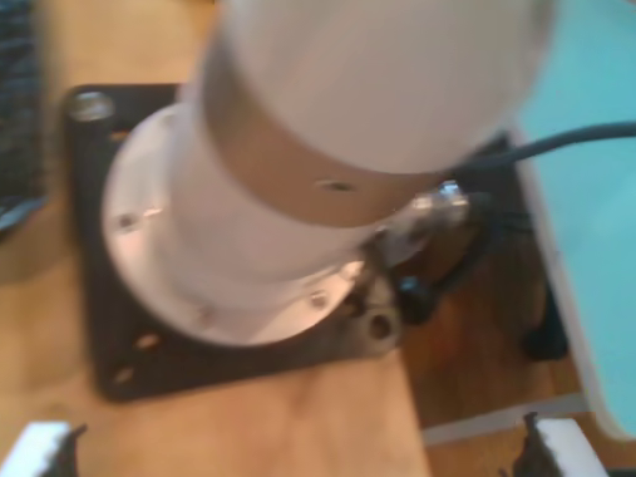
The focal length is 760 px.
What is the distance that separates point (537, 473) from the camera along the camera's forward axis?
0.390 ft

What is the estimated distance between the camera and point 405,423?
1.194ft

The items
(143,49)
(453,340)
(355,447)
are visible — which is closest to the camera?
(355,447)

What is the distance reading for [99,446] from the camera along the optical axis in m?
0.314

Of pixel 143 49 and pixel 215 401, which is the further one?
pixel 143 49

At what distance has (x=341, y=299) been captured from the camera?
13.82 inches

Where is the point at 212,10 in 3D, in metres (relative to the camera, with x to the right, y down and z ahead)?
(-0.056, -0.121, 0.407)

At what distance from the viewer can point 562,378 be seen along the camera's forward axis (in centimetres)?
133.7

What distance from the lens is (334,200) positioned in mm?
203

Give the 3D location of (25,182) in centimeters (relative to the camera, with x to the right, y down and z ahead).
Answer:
(-9.4, -1.8, 24.8)

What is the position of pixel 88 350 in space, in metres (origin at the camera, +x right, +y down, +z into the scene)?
(-0.096, 0.047, 0.322)

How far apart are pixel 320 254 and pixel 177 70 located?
18.8 cm

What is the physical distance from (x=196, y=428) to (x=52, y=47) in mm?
192

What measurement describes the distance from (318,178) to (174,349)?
0.493 ft

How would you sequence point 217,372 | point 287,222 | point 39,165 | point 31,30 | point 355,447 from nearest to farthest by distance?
point 287,222, point 39,165, point 31,30, point 217,372, point 355,447

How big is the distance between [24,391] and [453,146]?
217 millimetres

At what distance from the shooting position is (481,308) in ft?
4.346

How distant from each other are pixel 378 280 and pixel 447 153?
0.654ft

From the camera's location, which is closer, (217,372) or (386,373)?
(217,372)

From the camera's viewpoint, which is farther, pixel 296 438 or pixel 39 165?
pixel 296 438

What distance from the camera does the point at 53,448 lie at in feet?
0.386

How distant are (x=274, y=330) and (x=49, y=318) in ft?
0.311

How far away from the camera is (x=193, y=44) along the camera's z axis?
1.298ft
